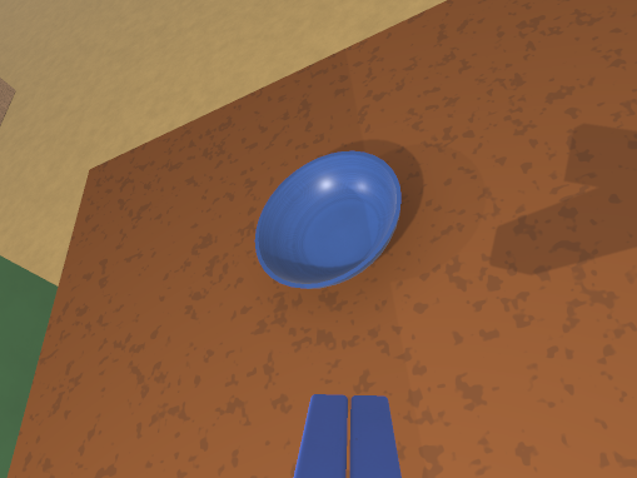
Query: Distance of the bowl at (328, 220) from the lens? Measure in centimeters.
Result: 38.3 centimeters or so.
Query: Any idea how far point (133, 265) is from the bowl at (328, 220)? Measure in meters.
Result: Best guess: 0.192 meters.
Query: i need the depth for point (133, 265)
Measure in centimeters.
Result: I'd estimate 46.7 centimeters.
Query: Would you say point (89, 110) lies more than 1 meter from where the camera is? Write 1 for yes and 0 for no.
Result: 1
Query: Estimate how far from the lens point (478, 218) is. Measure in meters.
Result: 0.329 meters or so.
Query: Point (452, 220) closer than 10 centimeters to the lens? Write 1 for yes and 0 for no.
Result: 0
